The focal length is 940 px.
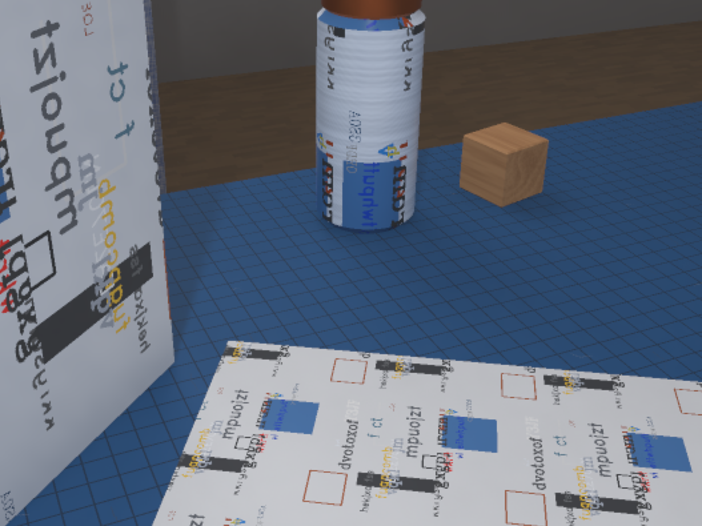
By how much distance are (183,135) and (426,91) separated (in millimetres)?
774

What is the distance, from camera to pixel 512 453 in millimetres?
405

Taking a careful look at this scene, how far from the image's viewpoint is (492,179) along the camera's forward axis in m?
0.609

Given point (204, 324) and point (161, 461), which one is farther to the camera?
point (204, 324)

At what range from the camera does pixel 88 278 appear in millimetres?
376

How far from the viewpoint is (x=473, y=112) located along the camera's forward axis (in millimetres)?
2674

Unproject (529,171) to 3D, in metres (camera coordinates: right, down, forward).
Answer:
(0.116, -0.060, 0.613)

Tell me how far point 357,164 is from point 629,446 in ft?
0.742

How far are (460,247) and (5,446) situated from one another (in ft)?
0.984

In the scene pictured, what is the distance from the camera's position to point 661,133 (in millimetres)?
729

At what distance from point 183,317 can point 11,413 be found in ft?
0.493

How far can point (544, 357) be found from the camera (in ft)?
1.535

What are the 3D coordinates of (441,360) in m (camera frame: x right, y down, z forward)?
(0.044, 0.048, 0.463)

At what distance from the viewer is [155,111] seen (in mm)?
1824

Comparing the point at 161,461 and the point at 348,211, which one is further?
the point at 348,211

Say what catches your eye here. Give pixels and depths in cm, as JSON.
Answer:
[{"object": "jar", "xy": [368, 99], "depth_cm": 52.8}, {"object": "block", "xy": [502, 164], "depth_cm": 59.8}]

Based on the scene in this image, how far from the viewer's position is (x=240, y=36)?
288.4cm
